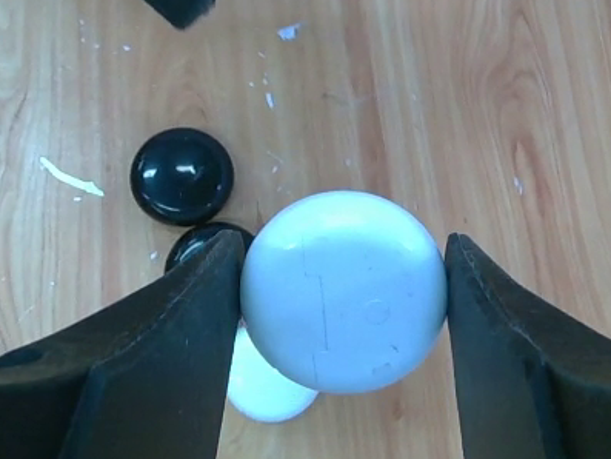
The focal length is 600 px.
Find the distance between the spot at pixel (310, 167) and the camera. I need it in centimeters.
Seen from the camera, the spot at pixel (310, 167) lies at a depth of 32.4 centimeters.
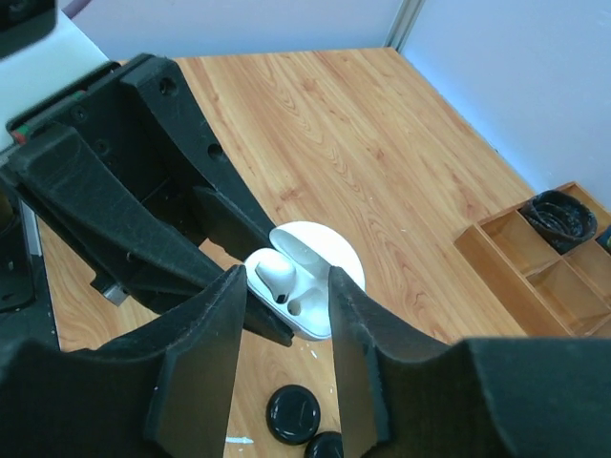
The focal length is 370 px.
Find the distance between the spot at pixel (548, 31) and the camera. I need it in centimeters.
Seen from the camera, the spot at pixel (548, 31) lies at a depth of 58.3 centimeters.
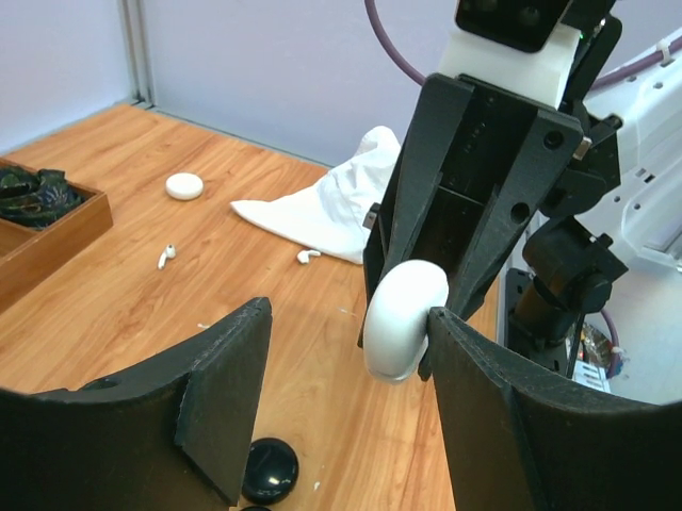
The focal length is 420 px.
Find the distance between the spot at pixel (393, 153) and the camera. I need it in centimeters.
Seen from the camera, the spot at pixel (393, 153) lies at a depth of 58.8 centimeters.
